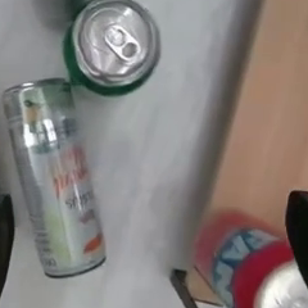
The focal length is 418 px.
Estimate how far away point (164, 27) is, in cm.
38.1
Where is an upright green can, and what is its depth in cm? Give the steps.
Pixel: (112, 44)
Edges: (70, 44), (159, 44)
Span in pixels = 159 - 70 = 89 px
True span: about 5.6 cm
Distance = focal length * true span / span in pixels = 418 * 5.6 / 89 = 26.3 cm
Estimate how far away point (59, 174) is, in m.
0.326
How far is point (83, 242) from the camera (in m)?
0.331
